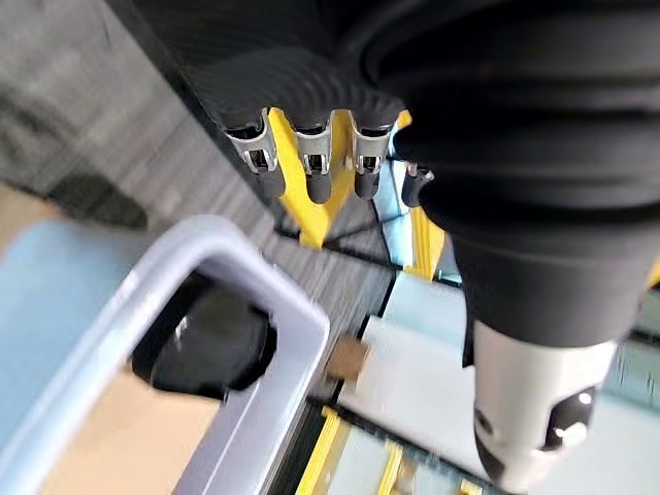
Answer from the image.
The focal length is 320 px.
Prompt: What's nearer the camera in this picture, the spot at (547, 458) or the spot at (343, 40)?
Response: The spot at (343, 40)

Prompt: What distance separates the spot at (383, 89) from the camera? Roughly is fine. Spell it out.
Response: Six centimetres

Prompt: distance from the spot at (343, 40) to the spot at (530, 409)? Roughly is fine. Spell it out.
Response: Nine centimetres

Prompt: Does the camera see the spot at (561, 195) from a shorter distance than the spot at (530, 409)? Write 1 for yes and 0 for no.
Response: 1

